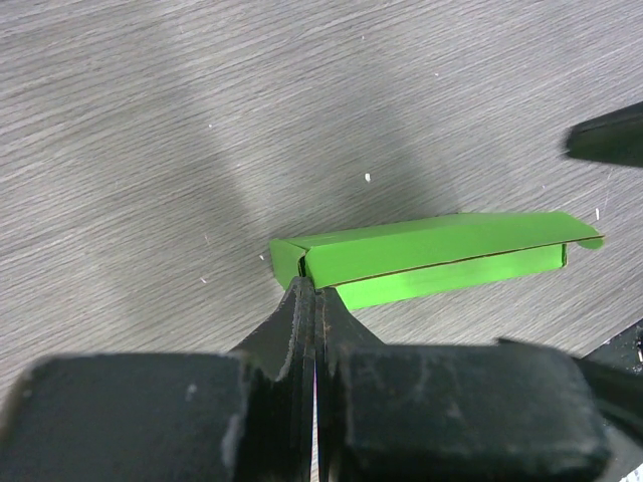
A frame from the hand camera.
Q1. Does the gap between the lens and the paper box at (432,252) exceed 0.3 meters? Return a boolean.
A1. false

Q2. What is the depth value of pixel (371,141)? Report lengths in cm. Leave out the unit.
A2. 24.1

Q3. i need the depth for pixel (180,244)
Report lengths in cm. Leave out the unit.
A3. 21.5

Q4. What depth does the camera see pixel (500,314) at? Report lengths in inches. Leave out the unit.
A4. 10.8

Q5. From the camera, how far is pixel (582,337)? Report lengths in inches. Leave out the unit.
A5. 11.6

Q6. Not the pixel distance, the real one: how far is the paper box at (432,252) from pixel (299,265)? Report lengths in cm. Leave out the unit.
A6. 5.4

